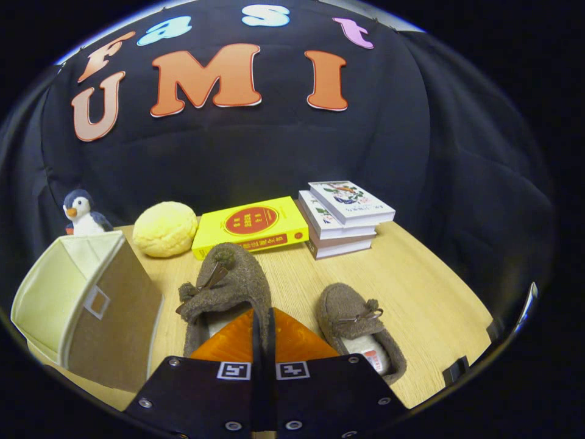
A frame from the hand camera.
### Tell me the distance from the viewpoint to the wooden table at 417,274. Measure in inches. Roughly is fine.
Approx. 14 inches

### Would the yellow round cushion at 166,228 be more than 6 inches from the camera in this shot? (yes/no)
Yes

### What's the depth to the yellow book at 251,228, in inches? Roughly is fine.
Approx. 17 inches

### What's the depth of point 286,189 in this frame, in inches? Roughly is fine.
Approx. 28 inches

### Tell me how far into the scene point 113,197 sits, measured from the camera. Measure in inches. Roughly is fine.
Approx. 21 inches

